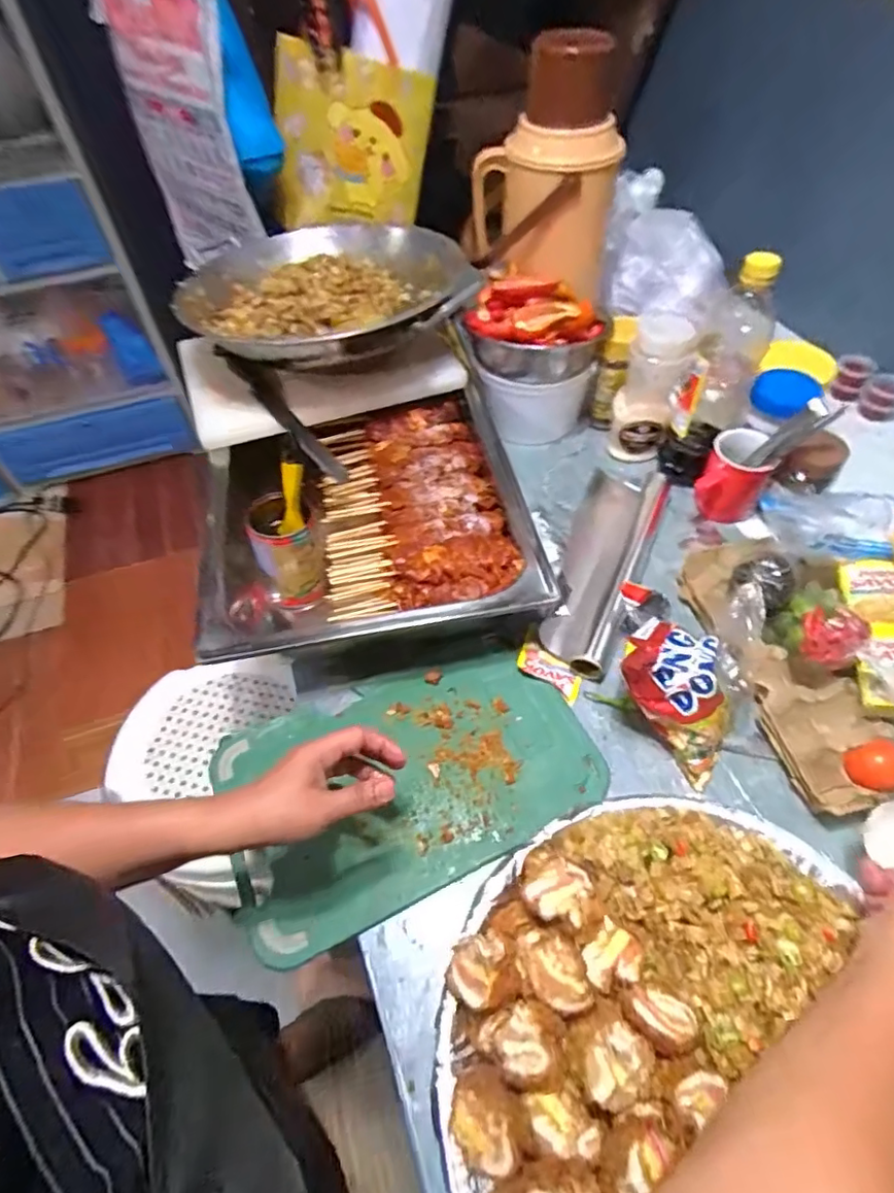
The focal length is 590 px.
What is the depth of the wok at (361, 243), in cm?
79.0
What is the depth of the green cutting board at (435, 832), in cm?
56.4
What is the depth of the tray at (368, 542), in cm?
69.5
